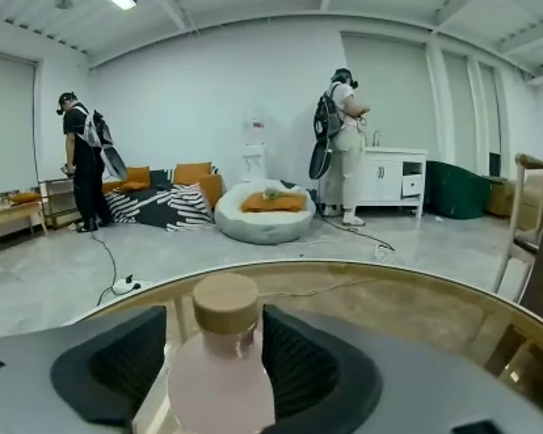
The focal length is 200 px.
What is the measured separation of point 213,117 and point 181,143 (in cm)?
56.4

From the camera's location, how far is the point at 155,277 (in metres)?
0.982

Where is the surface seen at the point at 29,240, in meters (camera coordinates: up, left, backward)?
(-0.310, 2.608, -1.145)

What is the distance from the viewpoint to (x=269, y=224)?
58.78 inches

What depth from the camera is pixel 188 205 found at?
6.354 feet

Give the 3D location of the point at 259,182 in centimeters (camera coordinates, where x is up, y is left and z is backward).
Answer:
(36.0, 12.4, -209.4)

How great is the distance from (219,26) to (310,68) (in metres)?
1.379

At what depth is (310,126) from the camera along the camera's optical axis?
2.413 m

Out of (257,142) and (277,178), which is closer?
(257,142)

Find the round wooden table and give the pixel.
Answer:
(425,287)

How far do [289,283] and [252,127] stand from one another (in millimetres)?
2134

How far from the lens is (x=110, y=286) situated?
824mm

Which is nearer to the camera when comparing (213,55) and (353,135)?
(353,135)

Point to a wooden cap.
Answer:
(227, 300)

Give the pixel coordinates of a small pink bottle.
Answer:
(222, 387)

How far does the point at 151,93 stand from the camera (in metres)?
2.194

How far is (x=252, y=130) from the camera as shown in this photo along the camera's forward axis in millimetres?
2147

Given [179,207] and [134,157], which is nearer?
[179,207]

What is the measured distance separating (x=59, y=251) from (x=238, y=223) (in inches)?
64.92

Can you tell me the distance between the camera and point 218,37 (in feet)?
6.801
